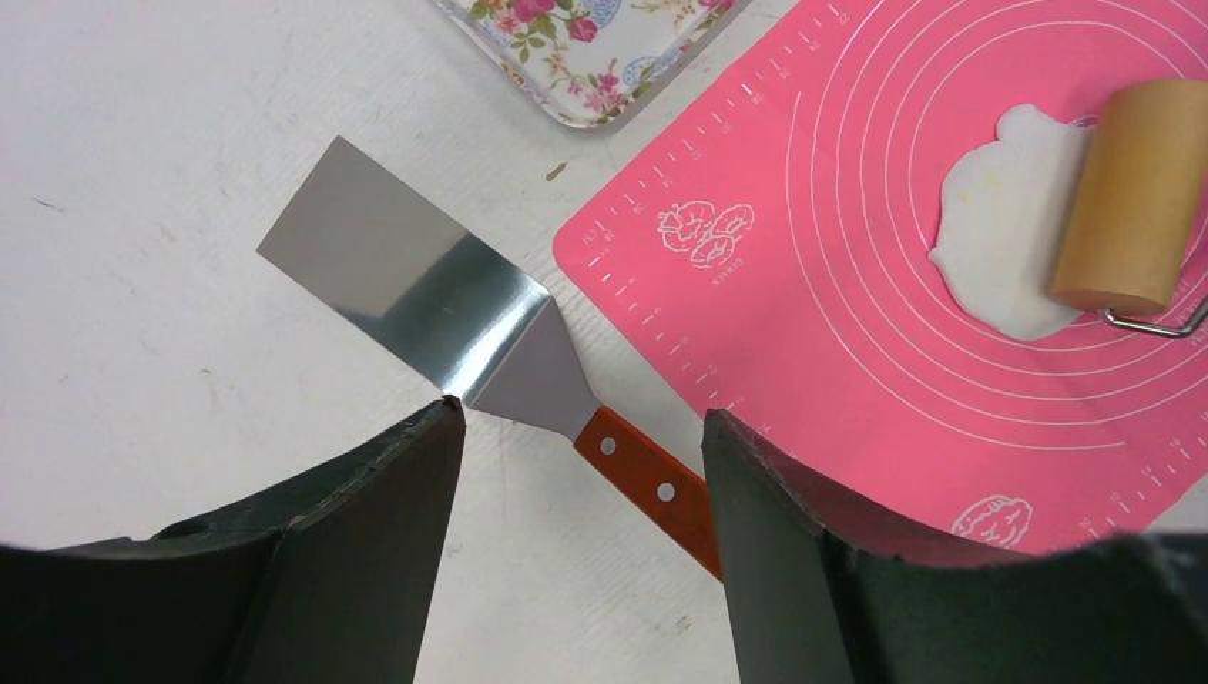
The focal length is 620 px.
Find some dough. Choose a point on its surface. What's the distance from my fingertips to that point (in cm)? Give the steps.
Where the fingertips would meet: pixel (579, 419), depth ≈ 14.9 cm
Dough: pixel (1013, 181), depth ≈ 29.1 cm
Forward = object depth − fingertip depth = 29.1 − 14.9 = 14.2 cm
Right of the fingertips ≈ 20.2 cm
Down from the fingertips ≈ -9.7 cm
Distance = √(forward² + right² + down²) = √(14.2² + 20.2² + (-9.7)²) = 26.5 cm
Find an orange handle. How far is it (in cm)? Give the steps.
Location: (643, 470)
Opposite edges: (643, 510), (684, 466)
Apparent size = √((684 − 643)² + (510 − 466)²) = 60 px
True size ≈ 2.3 cm
Depth = focal length × true size / apparent size = 620 × 2.3 / 60 = 23.8 cm
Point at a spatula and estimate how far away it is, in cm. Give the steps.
Location: (371, 248)
Opposite edges: (487, 411), (559, 314)
Apparent size = √((559 − 487)² + (411 − 314)²) = 121 px
True size ≈ 5.9 cm
Depth = focal length × true size / apparent size = 620 × 5.9 / 121 = 30.2 cm
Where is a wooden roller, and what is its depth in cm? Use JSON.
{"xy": [1147, 157], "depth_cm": 25.4}
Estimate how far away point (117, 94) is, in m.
0.30
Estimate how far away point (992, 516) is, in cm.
29.8
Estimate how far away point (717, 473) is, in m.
0.13
